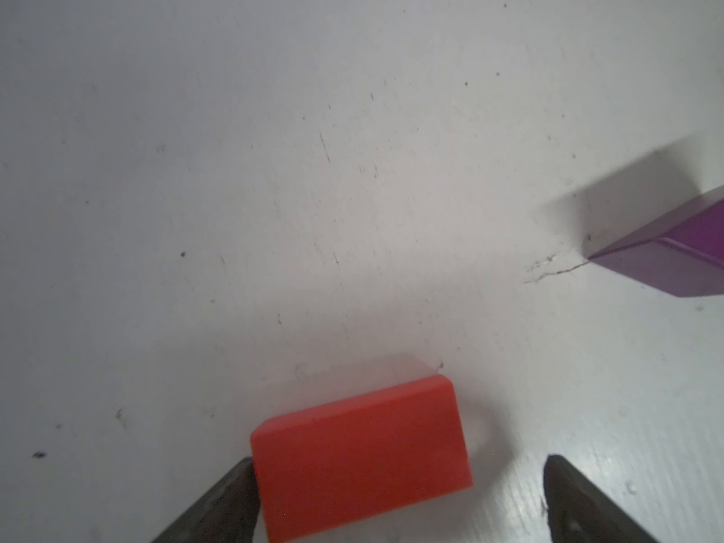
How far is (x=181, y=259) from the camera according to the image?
0.103 metres

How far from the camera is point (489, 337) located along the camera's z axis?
0.335 feet

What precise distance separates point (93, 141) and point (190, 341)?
0.230ft

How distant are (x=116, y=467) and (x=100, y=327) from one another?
0.131 feet

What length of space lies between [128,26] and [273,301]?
102 mm

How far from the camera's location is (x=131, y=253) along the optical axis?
10.3cm

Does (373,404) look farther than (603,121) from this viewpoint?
No

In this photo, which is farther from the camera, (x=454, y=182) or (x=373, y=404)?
(x=454, y=182)

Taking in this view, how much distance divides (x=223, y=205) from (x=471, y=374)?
10.0cm

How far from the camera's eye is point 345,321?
102mm

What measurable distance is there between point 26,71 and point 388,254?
0.433 ft

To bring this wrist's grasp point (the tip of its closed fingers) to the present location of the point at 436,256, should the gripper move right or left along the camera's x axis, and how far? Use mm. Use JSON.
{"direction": "right", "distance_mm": 21}

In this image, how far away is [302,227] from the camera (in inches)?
4.16

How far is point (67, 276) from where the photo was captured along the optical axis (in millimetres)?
101

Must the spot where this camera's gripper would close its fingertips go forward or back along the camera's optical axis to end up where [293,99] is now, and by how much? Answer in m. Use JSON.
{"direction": "forward", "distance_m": 0.018}

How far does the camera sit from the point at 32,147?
106mm

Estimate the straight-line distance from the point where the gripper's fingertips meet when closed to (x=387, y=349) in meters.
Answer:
0.031

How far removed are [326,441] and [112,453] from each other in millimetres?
66

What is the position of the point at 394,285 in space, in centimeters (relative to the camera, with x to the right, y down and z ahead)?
(1.2, 0.5, 10.4)

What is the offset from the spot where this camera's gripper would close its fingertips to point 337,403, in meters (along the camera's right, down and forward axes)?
(-0.013, -0.015, 0.002)

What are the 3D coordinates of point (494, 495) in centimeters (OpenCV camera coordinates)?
(4.4, 7.0, 9.6)

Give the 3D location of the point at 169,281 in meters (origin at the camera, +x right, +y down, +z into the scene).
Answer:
(-0.062, 0.003, 0.102)

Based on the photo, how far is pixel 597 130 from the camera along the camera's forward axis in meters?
0.113

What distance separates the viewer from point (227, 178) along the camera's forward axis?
4.21 inches

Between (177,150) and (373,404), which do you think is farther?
(177,150)
